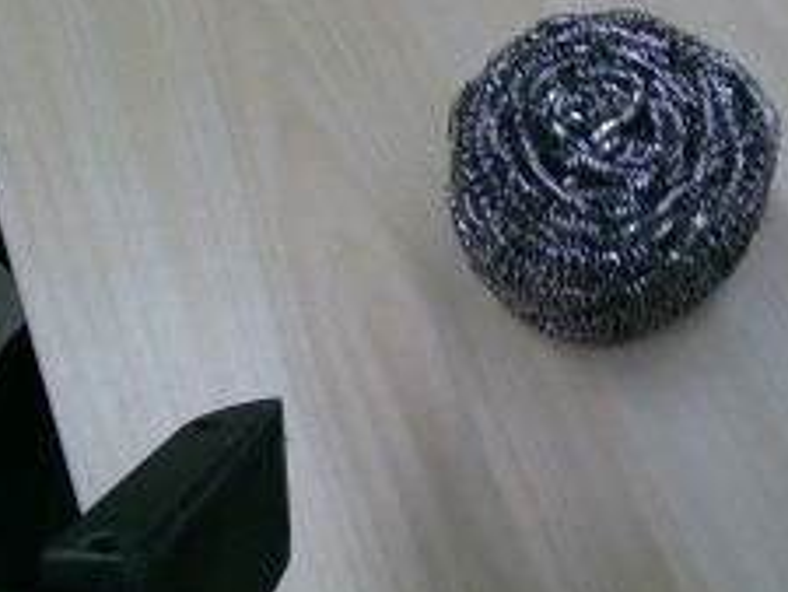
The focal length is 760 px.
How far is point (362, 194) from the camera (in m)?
0.171
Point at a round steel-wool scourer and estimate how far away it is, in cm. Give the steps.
Position in the image: (614, 120)
Edge pixels: (490, 287), (723, 54)
Size in pixels = √((723 - 490)² + (287 - 54)²) = 330 px
Actual size ≈ 5.9 cm
Distance from the camera = focal length × actual size / size in pixels = 760 × 5.9 / 330 = 13.6 cm
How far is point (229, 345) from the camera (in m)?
0.162
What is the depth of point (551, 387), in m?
0.158
